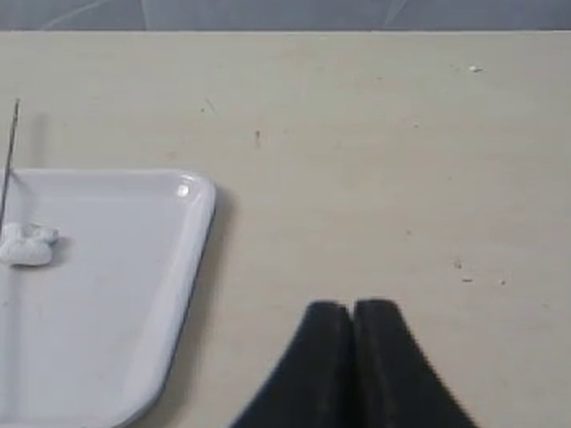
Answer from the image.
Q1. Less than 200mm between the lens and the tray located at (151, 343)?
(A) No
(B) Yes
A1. (A)

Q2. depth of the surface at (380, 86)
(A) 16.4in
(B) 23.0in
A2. (B)

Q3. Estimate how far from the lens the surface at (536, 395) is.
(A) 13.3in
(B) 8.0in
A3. (A)

